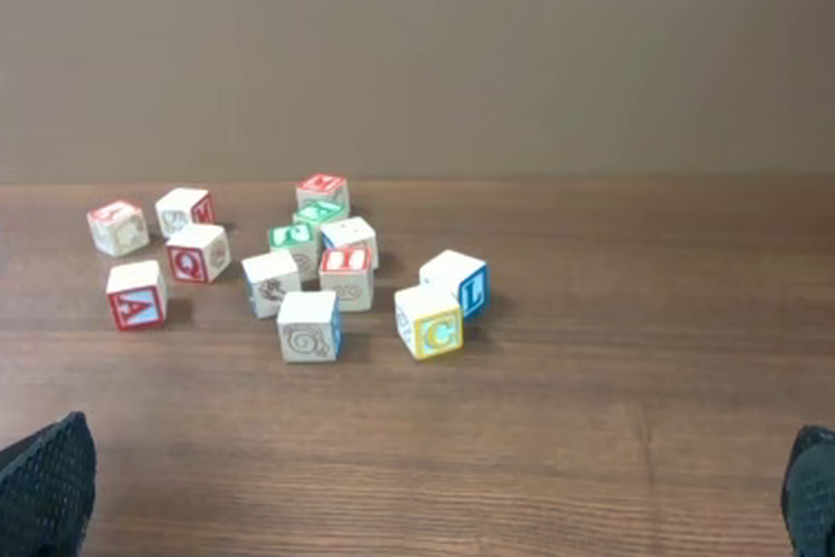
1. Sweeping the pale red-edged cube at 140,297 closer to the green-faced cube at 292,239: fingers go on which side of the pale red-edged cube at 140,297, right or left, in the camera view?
Left.
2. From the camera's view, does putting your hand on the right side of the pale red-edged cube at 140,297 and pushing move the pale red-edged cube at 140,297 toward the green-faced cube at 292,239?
No.
